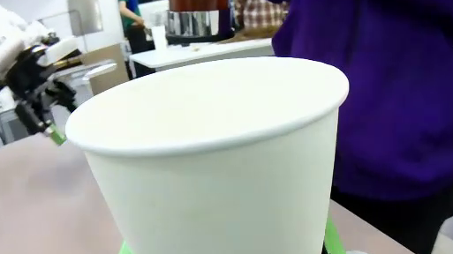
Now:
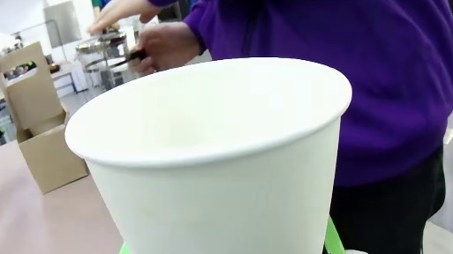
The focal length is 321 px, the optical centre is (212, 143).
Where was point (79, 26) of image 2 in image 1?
[102, 17]
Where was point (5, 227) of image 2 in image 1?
[88, 192]
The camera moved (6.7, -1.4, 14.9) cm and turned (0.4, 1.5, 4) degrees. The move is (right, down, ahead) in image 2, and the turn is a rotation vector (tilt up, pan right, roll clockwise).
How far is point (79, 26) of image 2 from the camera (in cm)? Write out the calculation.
In image 1: (102, 17)
Lens distortion: too large to triangulate
Depth by eye ≈ 538.4 cm
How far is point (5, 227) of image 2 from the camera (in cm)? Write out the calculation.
In image 1: (88, 192)
Lens distortion: too large to triangulate
Depth by eye ≈ 37.8 cm
